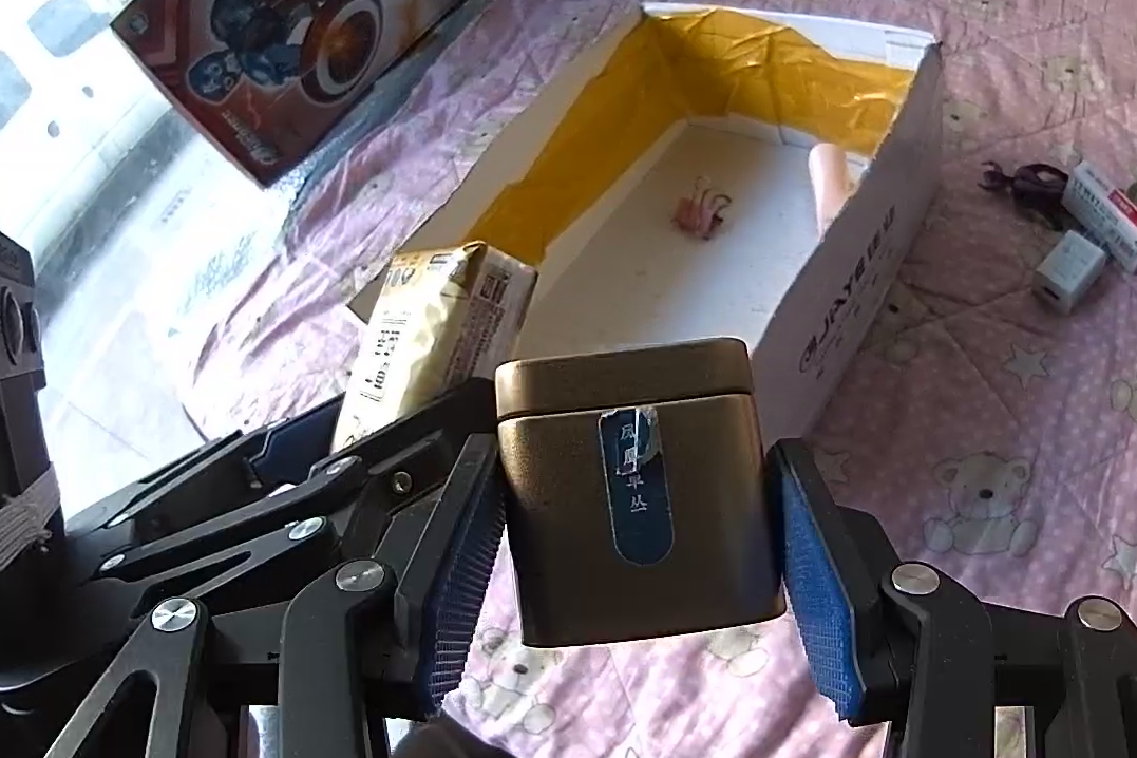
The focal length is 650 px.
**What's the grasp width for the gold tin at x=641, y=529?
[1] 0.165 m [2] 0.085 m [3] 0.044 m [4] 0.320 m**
[3]

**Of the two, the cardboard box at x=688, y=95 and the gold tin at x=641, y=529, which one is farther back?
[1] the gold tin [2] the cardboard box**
[2]

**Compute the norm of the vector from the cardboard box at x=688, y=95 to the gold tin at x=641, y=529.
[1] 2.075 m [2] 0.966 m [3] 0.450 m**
[3]

